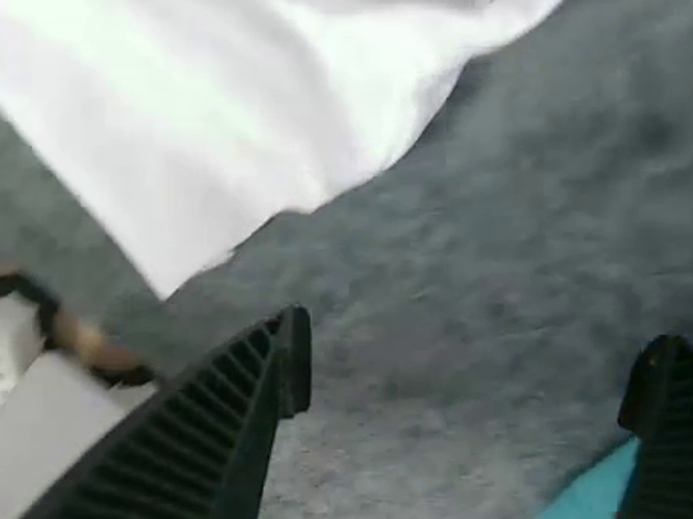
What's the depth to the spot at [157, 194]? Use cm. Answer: Roughly 19.7 cm from the viewpoint.
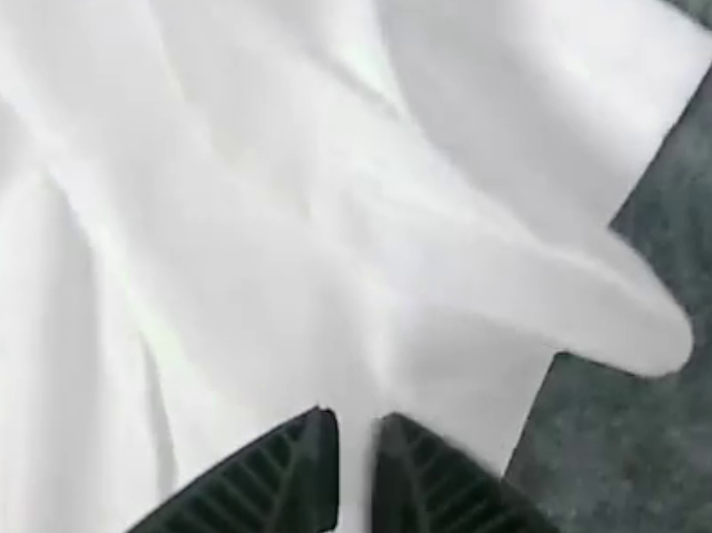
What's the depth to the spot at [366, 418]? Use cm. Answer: Roughly 14.6 cm from the viewpoint.
